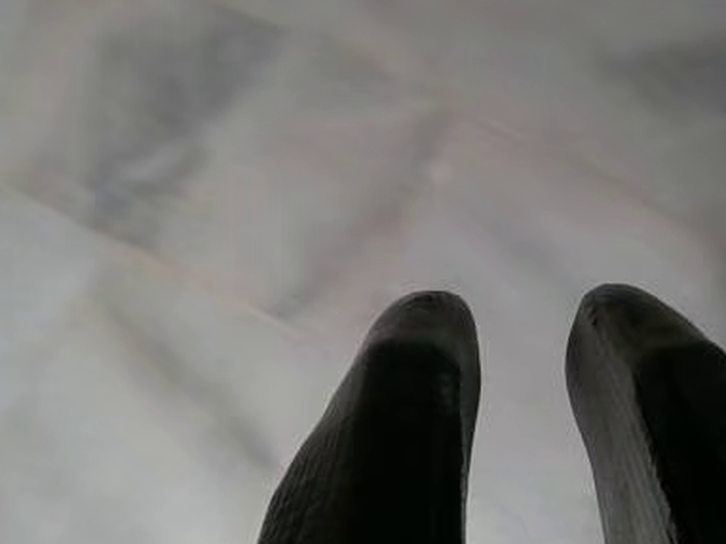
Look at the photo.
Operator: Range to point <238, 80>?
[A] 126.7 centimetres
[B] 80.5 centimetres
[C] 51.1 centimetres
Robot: B
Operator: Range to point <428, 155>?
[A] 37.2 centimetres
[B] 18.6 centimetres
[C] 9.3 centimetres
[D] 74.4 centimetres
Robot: D
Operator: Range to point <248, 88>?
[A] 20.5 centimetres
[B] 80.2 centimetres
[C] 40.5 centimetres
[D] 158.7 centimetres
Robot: B
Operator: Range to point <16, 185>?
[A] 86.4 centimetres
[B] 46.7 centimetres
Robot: A
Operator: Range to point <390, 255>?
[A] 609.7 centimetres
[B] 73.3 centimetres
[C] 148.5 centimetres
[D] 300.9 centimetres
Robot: B
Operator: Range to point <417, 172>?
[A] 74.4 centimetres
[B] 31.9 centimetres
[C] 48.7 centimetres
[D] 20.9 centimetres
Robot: A
